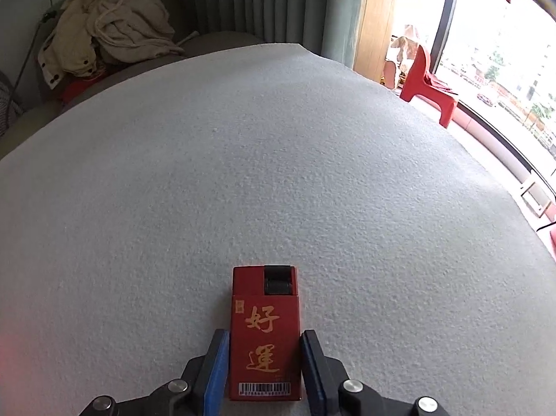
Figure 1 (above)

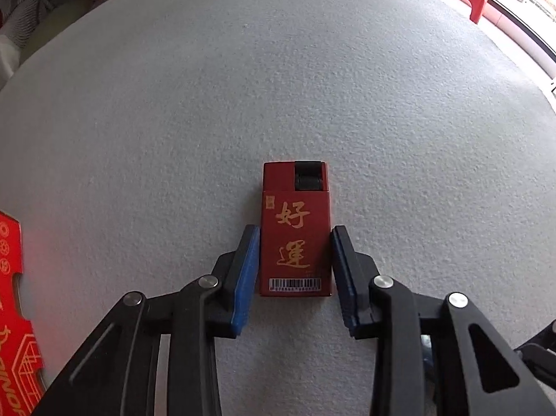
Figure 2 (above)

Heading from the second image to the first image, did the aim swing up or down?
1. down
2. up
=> 2
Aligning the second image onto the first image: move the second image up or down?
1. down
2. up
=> 1
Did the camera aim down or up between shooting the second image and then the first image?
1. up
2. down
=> 1
